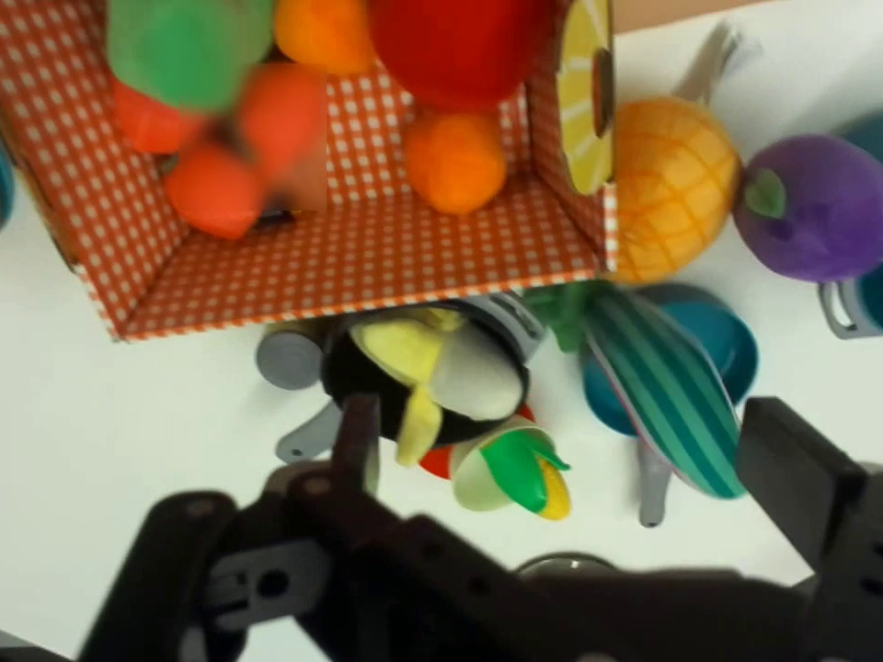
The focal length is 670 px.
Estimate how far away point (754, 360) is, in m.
0.442
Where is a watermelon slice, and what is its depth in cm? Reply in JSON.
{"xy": [661, 396], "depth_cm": 32.9}
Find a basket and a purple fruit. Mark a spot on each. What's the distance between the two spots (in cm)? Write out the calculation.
Basket: at (378, 263), depth: about 36.0 cm
Purple fruit: at (819, 206), depth: about 30.9 cm
Gap across the image: about 20.6 cm
Depth gap = 36.0 - 30.9 = 5.1 cm
Straight-line distance = sqrt(gap across the image^2 + depth gap^2) = sqrt(20.6^2 + 5.1^2) = 21.2 cm
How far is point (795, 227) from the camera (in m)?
0.316
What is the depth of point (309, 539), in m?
0.109
